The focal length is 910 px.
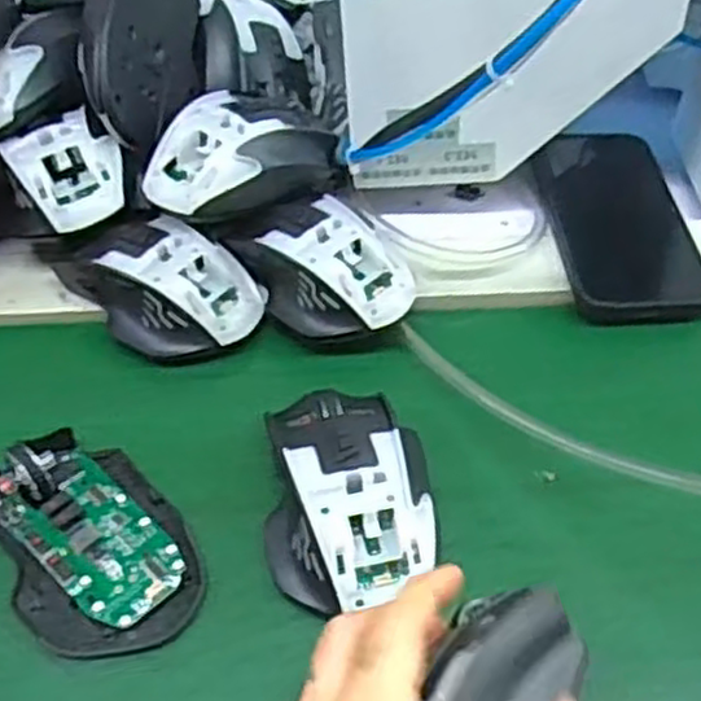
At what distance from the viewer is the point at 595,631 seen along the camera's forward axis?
39.0 centimetres

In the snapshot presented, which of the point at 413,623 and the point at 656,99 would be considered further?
the point at 656,99

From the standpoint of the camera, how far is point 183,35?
1.766 ft

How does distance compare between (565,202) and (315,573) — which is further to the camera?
(565,202)

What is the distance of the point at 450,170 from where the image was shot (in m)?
0.526

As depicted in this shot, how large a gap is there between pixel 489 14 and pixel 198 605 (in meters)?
0.309

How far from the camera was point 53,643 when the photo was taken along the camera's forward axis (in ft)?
1.241

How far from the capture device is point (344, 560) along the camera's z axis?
0.379m

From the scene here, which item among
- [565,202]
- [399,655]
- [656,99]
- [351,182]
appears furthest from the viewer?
[565,202]

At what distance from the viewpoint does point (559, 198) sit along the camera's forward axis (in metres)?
0.715

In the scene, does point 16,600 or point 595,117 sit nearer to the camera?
point 16,600

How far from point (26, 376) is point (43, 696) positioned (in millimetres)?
174

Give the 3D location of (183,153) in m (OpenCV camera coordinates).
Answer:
(-0.089, -0.105, 0.491)

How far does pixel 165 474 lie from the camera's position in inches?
17.06

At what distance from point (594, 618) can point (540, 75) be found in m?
0.283

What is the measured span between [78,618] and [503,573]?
0.186 m

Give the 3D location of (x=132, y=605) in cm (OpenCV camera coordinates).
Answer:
(-9.0, 10.6, 38.4)

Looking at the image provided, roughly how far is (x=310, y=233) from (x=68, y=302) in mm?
140

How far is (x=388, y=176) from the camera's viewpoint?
0.531 metres

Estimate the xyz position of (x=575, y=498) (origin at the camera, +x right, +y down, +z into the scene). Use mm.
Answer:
(109, 71, 436)

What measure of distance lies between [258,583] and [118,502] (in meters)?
0.075

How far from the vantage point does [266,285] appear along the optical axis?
0.500m

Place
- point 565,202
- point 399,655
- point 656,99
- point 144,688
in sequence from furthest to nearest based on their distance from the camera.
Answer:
1. point 565,202
2. point 656,99
3. point 144,688
4. point 399,655
